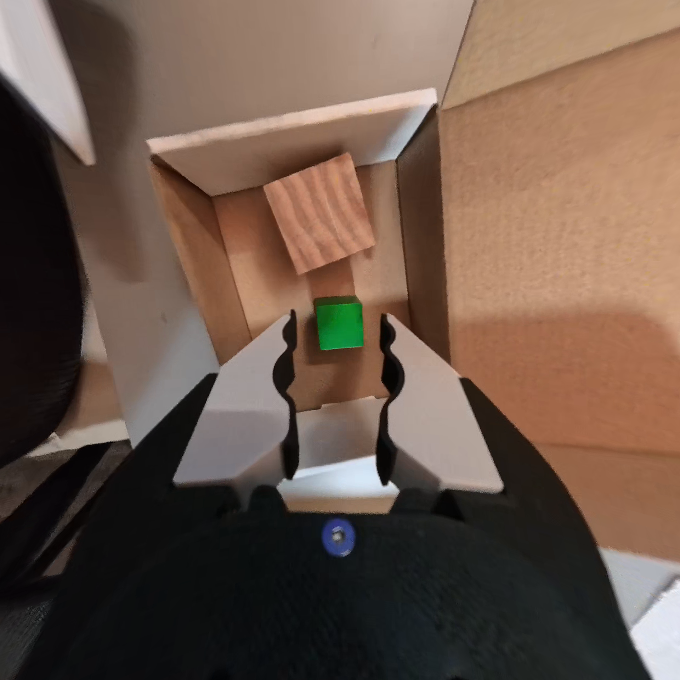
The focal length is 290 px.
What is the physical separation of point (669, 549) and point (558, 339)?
0.073 metres

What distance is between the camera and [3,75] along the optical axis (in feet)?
0.241

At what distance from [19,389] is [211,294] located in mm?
200

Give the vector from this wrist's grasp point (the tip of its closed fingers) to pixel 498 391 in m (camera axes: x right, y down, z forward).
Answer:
(0.074, 0.039, -0.019)

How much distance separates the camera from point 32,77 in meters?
0.078

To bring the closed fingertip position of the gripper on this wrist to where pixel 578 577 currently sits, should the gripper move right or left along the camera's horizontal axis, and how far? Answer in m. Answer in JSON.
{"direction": "right", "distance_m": 0.041}

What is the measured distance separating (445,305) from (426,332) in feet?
0.101

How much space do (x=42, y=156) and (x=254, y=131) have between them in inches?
8.36

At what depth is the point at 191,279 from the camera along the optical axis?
0.388 feet

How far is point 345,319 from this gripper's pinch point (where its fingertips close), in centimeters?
0.5

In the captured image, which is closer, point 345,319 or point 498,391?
point 498,391

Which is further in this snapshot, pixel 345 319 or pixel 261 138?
pixel 345 319

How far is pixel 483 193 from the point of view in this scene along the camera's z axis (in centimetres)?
10.8

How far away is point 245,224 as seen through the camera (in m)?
0.158

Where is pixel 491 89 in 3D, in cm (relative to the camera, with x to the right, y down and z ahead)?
(5.0, -8.3, 9.5)

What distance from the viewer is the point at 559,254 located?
0.106m

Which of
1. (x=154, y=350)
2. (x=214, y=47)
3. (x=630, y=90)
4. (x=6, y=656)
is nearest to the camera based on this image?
(x=630, y=90)

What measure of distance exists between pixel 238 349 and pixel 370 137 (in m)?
0.117

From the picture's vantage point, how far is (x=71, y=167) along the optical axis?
0.144m

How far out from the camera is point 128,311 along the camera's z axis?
169 mm

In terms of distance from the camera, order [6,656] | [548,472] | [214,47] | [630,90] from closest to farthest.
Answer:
[548,472], [630,90], [214,47], [6,656]

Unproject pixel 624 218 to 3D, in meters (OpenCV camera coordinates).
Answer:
(0.096, -0.041, 0.096)

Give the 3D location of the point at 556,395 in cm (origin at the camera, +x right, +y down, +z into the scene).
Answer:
(9.4, 2.4, 12.4)

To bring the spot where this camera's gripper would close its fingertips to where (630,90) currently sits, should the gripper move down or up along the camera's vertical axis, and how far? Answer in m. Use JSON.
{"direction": "up", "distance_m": 0.059}

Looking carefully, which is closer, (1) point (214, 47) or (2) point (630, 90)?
(2) point (630, 90)

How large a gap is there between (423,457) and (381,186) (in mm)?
144

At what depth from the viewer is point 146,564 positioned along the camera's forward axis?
47 millimetres
